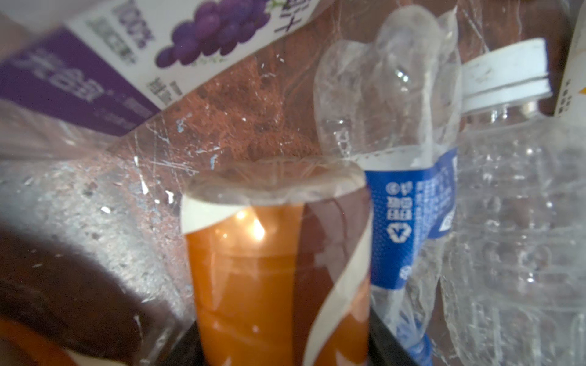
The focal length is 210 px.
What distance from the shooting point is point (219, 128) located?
99mm

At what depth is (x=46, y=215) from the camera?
0.275ft

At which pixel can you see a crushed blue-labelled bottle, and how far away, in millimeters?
(406, 222), 65 millimeters

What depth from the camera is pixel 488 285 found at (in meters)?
0.10

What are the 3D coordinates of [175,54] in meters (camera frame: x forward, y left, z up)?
(0.062, 0.033, 0.037)

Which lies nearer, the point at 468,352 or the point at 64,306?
the point at 64,306

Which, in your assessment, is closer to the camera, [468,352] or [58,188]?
[58,188]

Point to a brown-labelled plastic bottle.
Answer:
(253, 269)

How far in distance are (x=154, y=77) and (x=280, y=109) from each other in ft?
0.18

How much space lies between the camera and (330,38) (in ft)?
0.36

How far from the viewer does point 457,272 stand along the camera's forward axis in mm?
107

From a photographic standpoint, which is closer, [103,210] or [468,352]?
[103,210]

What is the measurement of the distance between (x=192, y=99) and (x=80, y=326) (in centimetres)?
10.6

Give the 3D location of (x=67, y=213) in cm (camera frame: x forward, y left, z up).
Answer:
(8.6, 9.0, -1.1)

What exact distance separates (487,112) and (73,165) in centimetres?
18.0

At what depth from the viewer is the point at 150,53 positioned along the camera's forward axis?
0.05m

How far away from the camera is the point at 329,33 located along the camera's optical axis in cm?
11.0

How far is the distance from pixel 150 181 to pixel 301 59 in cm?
9.2

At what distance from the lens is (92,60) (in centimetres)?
4.3
